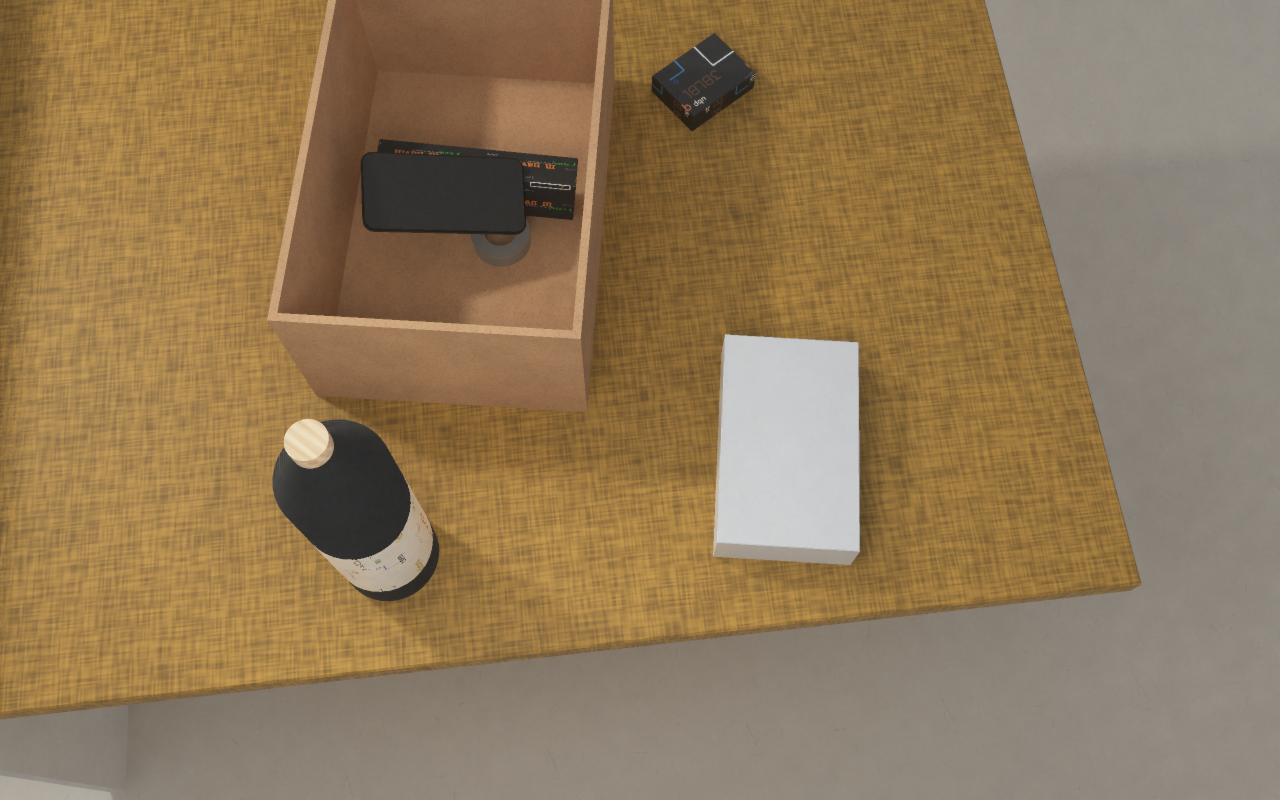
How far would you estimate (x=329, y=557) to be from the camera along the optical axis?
37.50 inches

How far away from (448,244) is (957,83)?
1.865 ft

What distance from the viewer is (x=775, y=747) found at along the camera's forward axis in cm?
165.6

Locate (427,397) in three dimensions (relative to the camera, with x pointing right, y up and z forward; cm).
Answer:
(-20.1, 0.2, 114.4)

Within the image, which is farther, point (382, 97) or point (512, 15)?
point (382, 97)

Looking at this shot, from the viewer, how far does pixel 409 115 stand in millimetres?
1271

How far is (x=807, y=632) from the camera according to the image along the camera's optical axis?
1.714m

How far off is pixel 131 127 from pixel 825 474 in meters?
0.803

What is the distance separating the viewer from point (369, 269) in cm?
120.5

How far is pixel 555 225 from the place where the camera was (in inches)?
48.21

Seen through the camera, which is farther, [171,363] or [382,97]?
[382,97]

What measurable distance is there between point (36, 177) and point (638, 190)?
0.619 meters

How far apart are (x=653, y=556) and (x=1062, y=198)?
120.1 cm

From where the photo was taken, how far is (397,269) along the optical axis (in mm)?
1205

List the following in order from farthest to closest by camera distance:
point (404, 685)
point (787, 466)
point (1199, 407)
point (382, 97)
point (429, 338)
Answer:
point (1199, 407) → point (404, 685) → point (382, 97) → point (787, 466) → point (429, 338)

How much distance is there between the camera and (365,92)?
4.085 feet

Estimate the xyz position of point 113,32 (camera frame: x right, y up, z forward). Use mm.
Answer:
(-570, 398, 1310)

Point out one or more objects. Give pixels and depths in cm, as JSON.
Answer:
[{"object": "phone", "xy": [442, 194], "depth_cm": 113.8}]
